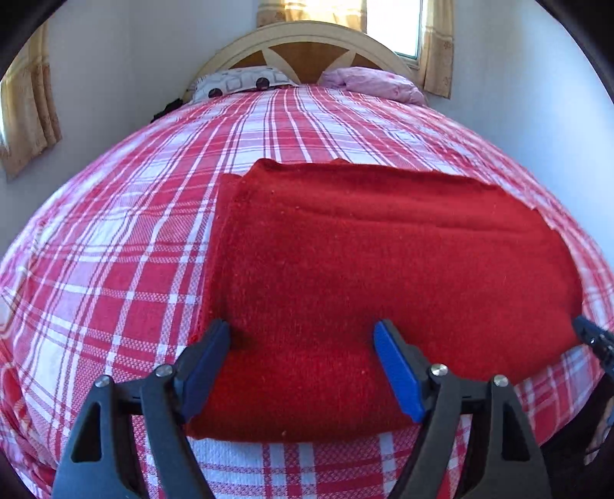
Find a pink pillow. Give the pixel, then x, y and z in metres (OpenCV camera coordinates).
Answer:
(368, 83), at (0.399, -1.049, 1.039)

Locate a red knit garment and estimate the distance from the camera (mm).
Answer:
(383, 261), 145 mm

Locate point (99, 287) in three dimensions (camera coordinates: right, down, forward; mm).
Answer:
(-186, 24, 159)

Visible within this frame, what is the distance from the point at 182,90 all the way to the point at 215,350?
2.12m

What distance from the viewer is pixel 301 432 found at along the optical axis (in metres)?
0.09

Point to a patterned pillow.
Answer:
(242, 81)

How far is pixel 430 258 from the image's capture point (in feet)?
0.49

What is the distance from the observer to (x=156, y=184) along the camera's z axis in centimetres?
29.1

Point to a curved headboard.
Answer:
(307, 42)

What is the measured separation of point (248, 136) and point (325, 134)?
0.15 metres

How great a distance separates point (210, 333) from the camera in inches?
3.79

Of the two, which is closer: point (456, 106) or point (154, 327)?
point (154, 327)

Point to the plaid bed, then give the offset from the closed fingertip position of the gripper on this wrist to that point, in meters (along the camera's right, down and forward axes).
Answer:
(115, 238), offset (-0.211, -0.062, 0.076)

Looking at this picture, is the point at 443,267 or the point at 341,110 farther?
the point at 341,110

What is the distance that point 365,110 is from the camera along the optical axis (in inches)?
26.81

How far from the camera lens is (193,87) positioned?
3.564 feet

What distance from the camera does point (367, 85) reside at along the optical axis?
3.418 feet

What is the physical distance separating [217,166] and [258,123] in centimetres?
23.9

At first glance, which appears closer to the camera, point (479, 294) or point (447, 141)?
point (479, 294)

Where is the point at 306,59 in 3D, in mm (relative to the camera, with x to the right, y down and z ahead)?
(47, -1514, 1271)

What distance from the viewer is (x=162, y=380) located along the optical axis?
6.2cm

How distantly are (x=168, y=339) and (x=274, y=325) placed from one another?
3.06 inches
